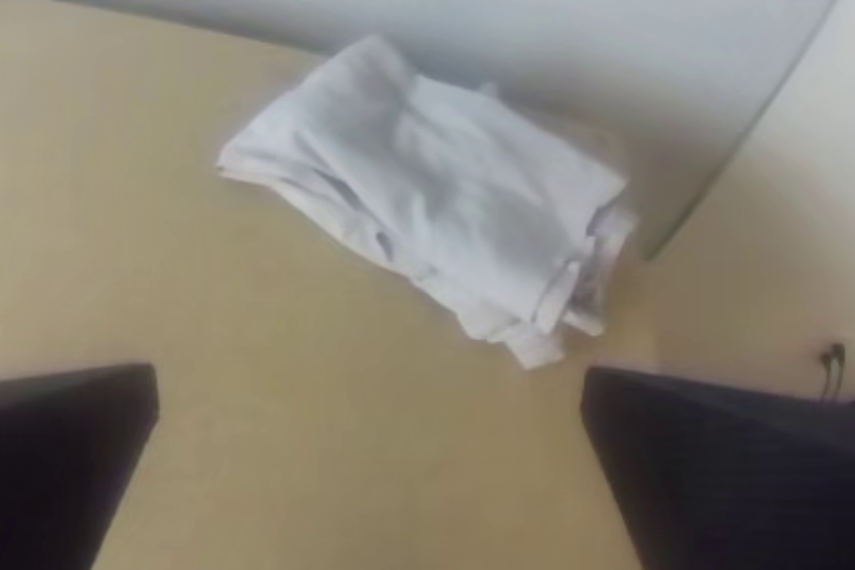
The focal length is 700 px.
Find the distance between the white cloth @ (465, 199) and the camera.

46.9 cm

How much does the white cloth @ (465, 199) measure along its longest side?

26.5 cm

